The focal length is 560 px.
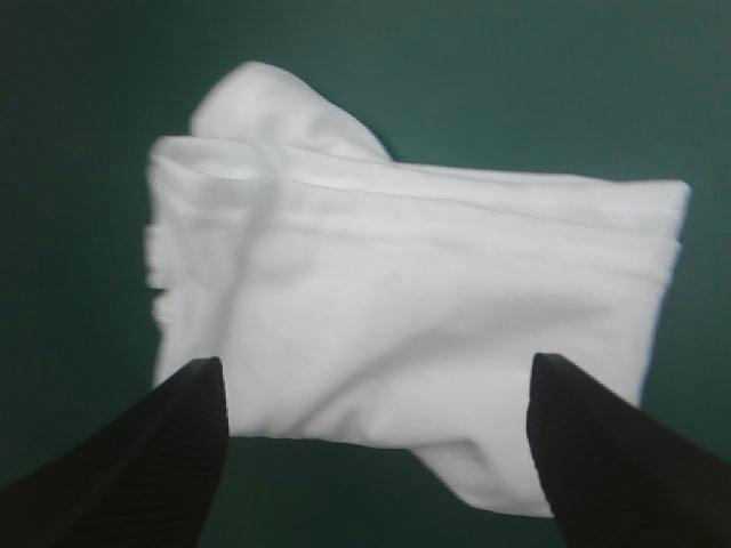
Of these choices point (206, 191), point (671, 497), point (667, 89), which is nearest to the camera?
point (671, 497)

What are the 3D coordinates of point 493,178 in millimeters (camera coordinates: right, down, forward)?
(59, -31, 256)

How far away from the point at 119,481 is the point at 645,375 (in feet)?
0.764

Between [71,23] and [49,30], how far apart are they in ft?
0.050

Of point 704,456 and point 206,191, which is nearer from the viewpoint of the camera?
point 704,456

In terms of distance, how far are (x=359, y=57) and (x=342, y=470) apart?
0.682 feet

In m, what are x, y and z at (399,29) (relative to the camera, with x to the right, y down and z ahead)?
(0.016, -0.100, 0.259)

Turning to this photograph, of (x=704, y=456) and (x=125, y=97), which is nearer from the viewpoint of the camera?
(x=704, y=456)

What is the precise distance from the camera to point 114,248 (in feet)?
1.039

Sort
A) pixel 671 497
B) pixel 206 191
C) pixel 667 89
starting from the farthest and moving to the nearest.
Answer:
1. pixel 206 191
2. pixel 667 89
3. pixel 671 497

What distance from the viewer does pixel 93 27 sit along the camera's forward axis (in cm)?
30.3

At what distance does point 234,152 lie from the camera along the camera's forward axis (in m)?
0.290

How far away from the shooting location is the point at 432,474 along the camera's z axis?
0.281 meters

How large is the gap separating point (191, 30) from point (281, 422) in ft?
0.684

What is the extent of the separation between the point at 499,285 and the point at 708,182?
3.70 inches

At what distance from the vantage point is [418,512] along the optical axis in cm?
28.5

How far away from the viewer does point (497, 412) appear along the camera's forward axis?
26.2cm

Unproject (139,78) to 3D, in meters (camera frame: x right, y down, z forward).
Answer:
(-0.118, -0.089, 0.299)

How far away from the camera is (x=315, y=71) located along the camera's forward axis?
272 millimetres

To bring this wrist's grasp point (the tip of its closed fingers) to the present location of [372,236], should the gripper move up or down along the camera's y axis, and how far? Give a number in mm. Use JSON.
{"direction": "up", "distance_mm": 37}

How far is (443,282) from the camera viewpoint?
0.874 feet

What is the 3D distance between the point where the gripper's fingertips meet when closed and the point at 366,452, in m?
0.183

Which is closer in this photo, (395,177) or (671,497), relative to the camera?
(671,497)

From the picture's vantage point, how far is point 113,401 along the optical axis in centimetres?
33.0

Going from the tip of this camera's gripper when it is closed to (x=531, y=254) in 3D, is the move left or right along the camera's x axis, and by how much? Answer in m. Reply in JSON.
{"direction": "right", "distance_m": 0.073}

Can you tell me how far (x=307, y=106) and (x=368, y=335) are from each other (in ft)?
0.383

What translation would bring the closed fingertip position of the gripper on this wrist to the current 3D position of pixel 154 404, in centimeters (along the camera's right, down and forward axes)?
(-3.7, -0.5, -2.5)
